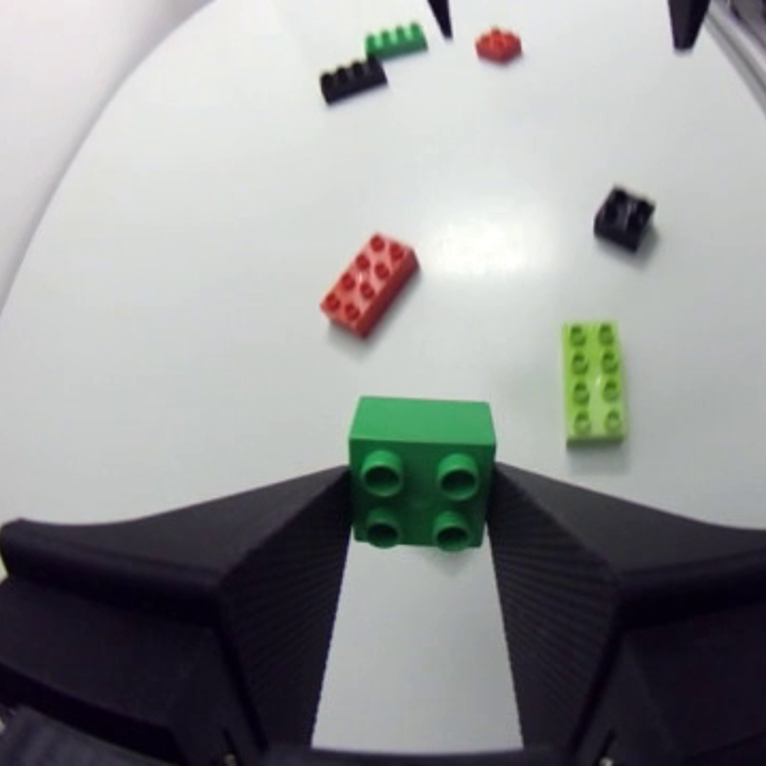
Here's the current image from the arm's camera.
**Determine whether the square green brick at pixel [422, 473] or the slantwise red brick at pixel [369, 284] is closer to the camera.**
The square green brick

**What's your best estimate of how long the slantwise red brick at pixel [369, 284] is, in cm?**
Approximately 6.6cm

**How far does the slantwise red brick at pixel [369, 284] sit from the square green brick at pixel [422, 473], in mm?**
Approximately 204mm

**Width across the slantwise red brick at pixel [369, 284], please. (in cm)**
Approximately 3.9cm

